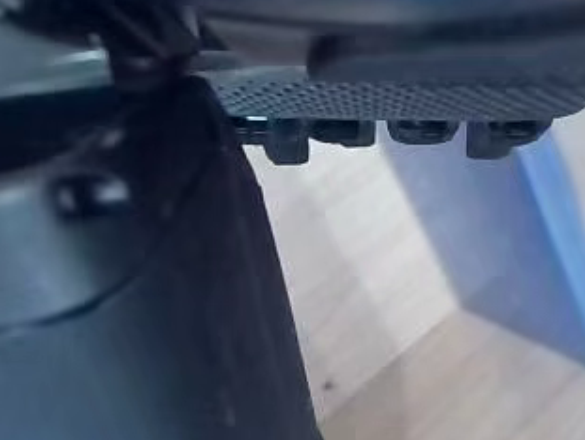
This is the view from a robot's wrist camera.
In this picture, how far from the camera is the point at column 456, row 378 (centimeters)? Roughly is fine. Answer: Looks like 51 centimeters.
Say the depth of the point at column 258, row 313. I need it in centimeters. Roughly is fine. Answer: 7 centimeters.
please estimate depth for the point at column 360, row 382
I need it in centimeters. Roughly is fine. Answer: 57 centimeters.
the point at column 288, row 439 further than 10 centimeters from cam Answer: no
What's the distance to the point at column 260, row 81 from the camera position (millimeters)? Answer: 70 millimeters or so.
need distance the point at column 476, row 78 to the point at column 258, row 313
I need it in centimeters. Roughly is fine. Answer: Roughly 4 centimeters.
